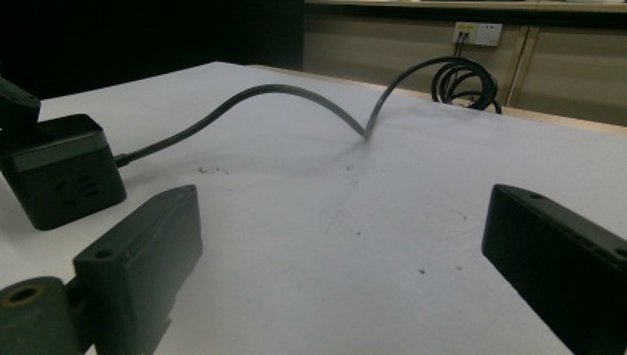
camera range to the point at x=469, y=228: 215 mm.
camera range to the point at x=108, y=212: 235 mm.
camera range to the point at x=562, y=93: 1264 mm.
